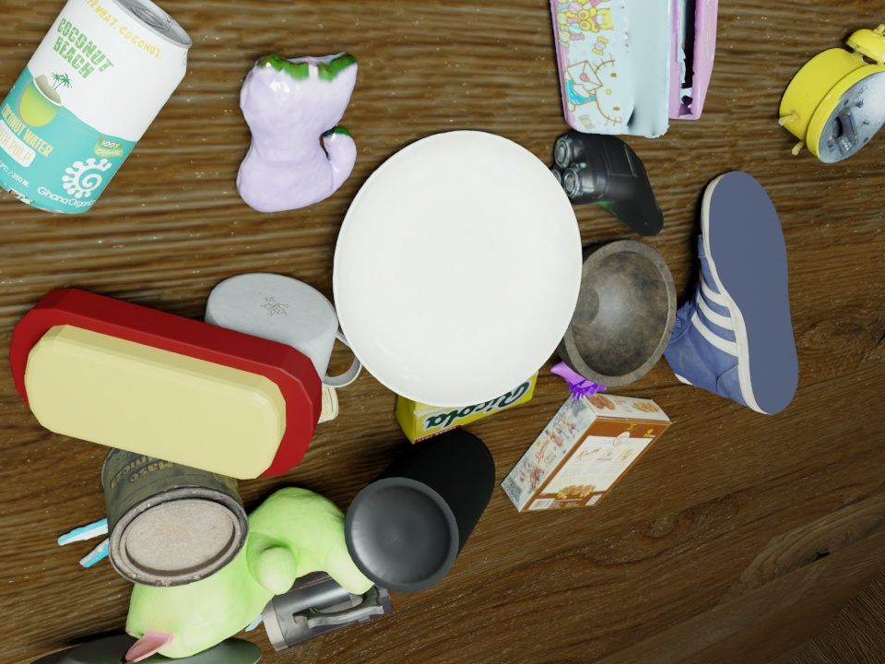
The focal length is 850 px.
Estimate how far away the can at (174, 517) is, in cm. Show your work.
Opposite edges: (105, 519), (247, 519)
Physical span across the view ≈ 9.8 cm
Span in pixels = 247 - 105 = 142 px
Depth = focal length × physical span / span in pixels = 850 × 9.8 / 142 = 58.7 cm
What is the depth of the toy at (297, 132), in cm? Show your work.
Opposite edges: (299, 57), (299, 208)
Physical span across the view ≈ 8.4 cm
Span in pixels = 208 - 57 = 151 px
Depth = focal length × physical span / span in pixels = 850 × 8.4 / 151 = 47.3 cm
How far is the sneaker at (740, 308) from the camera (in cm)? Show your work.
Opposite edges: (751, 174), (701, 388)
Physical span across the view ≈ 20.9 cm
Span in pixels = √((751 - 701)² + (388 - 174)²) = 220 px
Depth = focal length × physical span / span in pixels = 850 × 20.9 / 220 = 80.8 cm
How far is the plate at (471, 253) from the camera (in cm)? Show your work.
Opposite edges: (456, 131), (456, 408)
Physical span across the view ≈ 18.6 cm
Span in pixels = 408 - 131 = 277 px
Depth = focal length × physical span / span in pixels = 850 × 18.6 / 277 = 57.1 cm
